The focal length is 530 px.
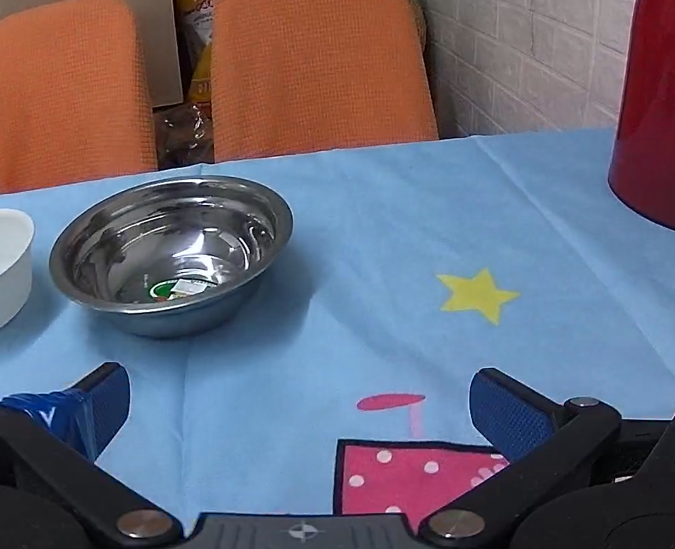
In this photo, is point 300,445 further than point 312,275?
No

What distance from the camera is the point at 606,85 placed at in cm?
57.8

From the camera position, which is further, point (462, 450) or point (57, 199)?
point (57, 199)

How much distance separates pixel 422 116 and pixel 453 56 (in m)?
0.285

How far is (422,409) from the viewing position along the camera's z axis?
0.244 m

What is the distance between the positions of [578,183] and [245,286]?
0.307m

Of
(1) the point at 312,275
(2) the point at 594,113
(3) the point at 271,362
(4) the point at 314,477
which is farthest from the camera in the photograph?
(2) the point at 594,113

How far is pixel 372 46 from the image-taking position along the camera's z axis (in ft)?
2.782

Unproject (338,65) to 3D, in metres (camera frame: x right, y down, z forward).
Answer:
(0.004, -0.350, 0.849)

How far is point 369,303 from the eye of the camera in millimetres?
309

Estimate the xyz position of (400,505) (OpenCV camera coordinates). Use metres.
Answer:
(0.026, 0.094, 0.202)

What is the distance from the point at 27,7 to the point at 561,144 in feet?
3.596

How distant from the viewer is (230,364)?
27.3cm

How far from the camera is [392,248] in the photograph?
35.3 cm

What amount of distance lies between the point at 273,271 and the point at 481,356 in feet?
0.459

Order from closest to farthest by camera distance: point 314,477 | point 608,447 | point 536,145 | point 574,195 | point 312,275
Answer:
point 608,447 → point 314,477 → point 312,275 → point 574,195 → point 536,145

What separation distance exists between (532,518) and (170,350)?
251mm

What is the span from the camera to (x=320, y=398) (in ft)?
0.829

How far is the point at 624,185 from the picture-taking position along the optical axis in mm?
389

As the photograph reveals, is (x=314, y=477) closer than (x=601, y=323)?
Yes

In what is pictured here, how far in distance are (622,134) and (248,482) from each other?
15.05 inches

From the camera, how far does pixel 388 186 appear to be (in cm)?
42.3

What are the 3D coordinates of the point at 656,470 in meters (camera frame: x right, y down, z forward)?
(0.049, 0.030, 0.067)
